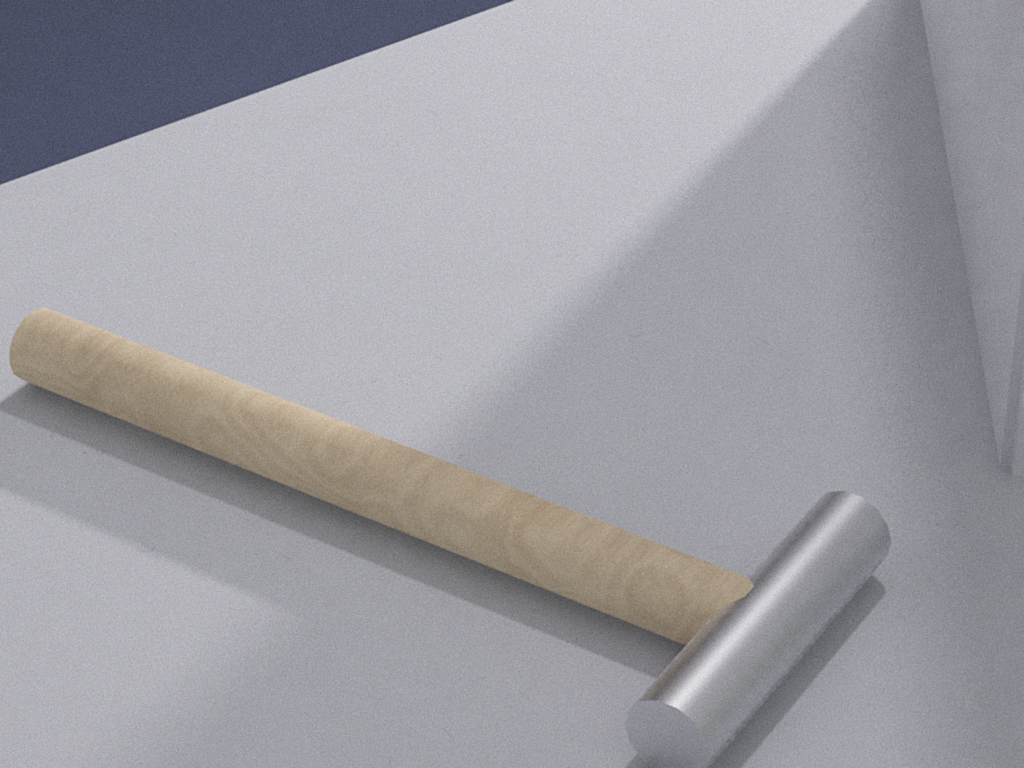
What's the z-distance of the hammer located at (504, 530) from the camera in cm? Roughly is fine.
85 cm
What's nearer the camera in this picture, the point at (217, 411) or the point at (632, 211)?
the point at (217, 411)
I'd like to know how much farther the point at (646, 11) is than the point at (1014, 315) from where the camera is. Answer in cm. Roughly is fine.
27 cm
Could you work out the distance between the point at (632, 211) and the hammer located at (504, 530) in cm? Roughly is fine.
22 cm
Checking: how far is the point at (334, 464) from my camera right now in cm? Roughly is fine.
88 cm
